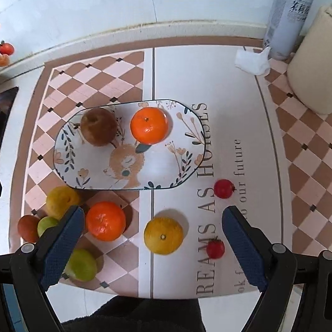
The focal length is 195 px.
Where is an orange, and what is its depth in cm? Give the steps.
Location: (149, 125)
Edges: (130, 125), (168, 125)
Size in the image = 168 − 130 = 38 px
Real size ≈ 6.1 cm
Depth = focal length × real size / size in the image = 195 × 6.1 / 38 = 31.3 cm
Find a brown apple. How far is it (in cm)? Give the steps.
Location: (100, 126)
Edges: (99, 107), (99, 146)
Size in the image = 146 − 107 = 39 px
Real size ≈ 6.6 cm
Depth = focal length × real size / size in the image = 195 × 6.6 / 39 = 33.0 cm
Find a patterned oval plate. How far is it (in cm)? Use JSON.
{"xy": [72, 159], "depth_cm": 35.3}
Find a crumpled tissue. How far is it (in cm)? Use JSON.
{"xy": [253, 63], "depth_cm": 35.6}
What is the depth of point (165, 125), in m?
0.309
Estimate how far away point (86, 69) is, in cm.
43.7
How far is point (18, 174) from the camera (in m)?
0.376
